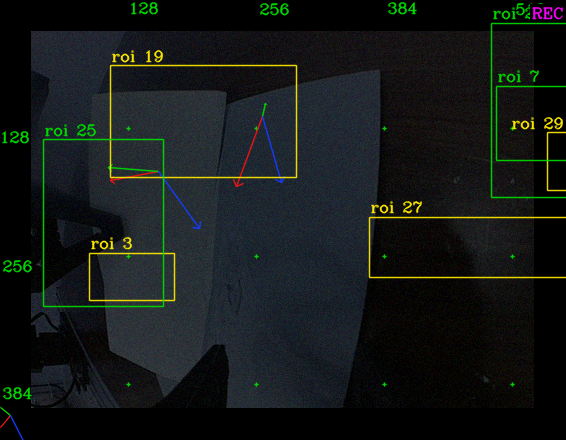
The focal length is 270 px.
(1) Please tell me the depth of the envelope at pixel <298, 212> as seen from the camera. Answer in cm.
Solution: 11.8cm
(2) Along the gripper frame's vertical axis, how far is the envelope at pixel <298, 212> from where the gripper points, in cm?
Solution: Up: 4.2cm
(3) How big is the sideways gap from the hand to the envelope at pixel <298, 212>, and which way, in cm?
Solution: Right: 0.4cm
